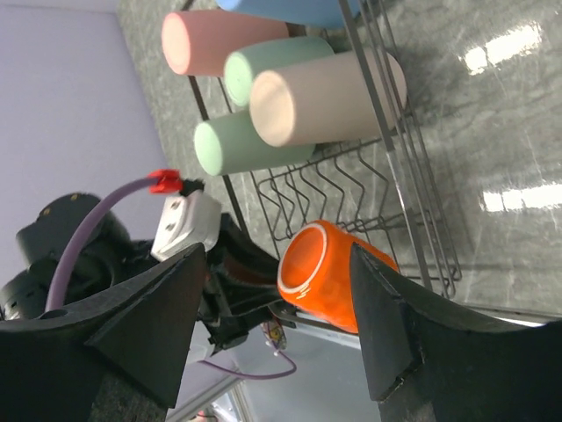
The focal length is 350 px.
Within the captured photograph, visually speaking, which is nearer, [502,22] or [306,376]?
[502,22]

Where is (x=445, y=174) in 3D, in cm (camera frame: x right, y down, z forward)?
(15.9, -3.5, 34.6)

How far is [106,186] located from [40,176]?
0.431ft

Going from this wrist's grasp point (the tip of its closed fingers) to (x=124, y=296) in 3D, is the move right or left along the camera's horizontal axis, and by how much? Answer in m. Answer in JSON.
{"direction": "left", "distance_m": 0.036}

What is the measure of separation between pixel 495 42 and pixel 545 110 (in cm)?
6.8

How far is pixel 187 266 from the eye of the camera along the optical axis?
123 millimetres

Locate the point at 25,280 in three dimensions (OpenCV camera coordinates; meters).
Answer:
(-0.235, 0.063, 0.306)

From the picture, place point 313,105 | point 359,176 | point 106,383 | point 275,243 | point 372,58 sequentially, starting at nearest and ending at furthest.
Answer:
point 106,383
point 313,105
point 372,58
point 359,176
point 275,243

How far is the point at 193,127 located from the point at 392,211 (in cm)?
48.2

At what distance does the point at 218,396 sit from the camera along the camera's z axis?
3.064ft

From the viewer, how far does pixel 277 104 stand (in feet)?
0.88

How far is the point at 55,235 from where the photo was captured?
257 millimetres

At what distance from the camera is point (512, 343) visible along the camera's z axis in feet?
0.14

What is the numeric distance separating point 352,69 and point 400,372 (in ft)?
0.82

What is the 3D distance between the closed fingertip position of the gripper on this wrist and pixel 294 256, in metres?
0.19

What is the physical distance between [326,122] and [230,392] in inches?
38.80

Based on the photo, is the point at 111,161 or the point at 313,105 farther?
the point at 111,161

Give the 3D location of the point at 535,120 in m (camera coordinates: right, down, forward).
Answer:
(0.200, -0.072, 0.276)

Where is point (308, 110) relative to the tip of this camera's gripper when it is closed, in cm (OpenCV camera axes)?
(2.1, -9.3, 11.3)

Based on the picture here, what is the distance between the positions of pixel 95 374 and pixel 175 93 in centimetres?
75.8

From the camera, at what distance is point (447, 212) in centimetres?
35.7

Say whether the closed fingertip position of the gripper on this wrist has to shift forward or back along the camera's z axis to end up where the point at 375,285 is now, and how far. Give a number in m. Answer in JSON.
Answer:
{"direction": "back", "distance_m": 0.048}

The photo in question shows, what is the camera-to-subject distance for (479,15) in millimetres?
283

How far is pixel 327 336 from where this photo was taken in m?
0.58

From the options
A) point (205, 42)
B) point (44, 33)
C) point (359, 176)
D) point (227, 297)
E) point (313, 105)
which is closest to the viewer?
point (313, 105)

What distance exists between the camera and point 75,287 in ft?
0.92

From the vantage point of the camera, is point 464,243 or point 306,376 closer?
point 464,243
